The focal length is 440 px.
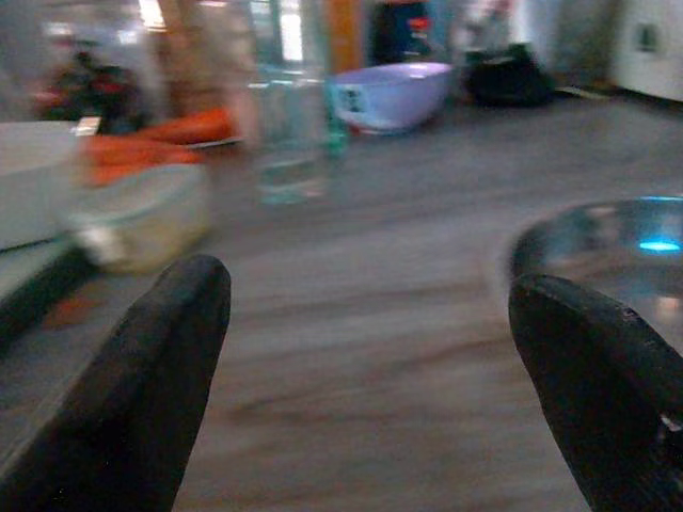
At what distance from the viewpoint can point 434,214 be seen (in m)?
0.290

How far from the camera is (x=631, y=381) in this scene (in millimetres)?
63

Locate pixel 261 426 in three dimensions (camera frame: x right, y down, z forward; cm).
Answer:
(-3.1, 6.3, 15.6)

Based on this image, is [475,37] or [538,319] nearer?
[538,319]

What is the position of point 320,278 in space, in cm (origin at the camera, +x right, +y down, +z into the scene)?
(-1.4, 1.4, 23.9)

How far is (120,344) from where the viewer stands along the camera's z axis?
0.065 m

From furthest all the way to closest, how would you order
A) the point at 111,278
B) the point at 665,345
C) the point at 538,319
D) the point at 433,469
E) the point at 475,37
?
the point at 475,37 > the point at 111,278 > the point at 433,469 > the point at 538,319 > the point at 665,345

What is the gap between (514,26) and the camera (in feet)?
1.738

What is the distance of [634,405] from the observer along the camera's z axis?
0.203 ft

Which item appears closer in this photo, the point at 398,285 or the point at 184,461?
the point at 184,461

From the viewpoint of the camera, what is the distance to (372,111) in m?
0.469

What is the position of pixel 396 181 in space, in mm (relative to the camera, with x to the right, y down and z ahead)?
(41, -59, 353)

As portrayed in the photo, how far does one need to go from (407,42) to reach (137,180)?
41.4 centimetres

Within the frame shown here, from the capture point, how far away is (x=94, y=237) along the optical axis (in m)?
0.269

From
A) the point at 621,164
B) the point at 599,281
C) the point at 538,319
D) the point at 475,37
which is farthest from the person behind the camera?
the point at 475,37

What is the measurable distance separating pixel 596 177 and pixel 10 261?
0.394m

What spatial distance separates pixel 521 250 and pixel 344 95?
0.338 m

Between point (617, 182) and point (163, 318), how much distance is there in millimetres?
315

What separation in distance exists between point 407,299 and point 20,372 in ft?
0.618

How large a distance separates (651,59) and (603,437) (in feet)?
1.775

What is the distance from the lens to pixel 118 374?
0.059m

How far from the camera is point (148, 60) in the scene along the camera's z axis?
573 mm

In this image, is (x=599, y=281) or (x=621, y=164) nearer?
(x=599, y=281)
